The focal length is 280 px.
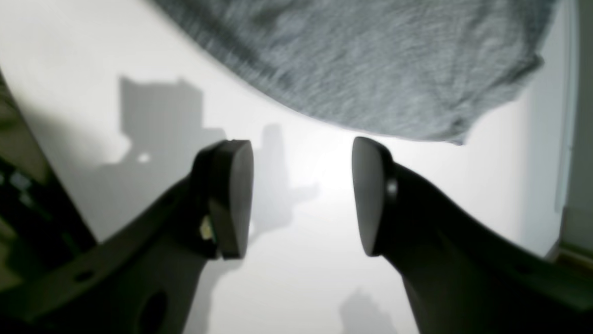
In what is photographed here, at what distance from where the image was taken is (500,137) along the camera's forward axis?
41.7 centimetres

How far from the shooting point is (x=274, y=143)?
20.8 cm

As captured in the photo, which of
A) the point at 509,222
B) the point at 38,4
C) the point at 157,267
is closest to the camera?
the point at 157,267

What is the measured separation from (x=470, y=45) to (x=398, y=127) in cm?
15.5

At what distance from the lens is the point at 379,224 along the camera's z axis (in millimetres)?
82

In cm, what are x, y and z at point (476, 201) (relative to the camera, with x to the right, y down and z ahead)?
(27.3, 5.2, 41.9)

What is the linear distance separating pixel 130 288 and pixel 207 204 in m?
0.027

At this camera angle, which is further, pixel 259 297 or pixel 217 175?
pixel 259 297

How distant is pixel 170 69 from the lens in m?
0.163

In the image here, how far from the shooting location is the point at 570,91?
0.545 meters

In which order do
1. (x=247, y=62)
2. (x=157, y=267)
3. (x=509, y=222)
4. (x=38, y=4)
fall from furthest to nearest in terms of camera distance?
(x=509, y=222) > (x=247, y=62) > (x=38, y=4) > (x=157, y=267)

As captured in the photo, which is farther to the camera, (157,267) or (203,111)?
(203,111)

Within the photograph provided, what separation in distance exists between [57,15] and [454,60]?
1.154 feet

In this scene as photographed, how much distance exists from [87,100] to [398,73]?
0.248 m

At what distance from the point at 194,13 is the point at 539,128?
0.597 meters

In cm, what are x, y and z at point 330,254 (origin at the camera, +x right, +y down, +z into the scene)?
(3.2, 8.3, 26.6)

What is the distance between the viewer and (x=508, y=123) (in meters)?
0.421

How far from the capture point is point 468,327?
58 millimetres

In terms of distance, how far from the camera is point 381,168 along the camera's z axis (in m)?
0.082

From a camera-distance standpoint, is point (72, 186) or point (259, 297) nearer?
point (72, 186)

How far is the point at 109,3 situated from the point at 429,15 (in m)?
0.277

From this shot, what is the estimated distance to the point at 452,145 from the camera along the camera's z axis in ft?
1.137

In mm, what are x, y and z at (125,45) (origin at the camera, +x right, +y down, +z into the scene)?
(-92, -65, 150)
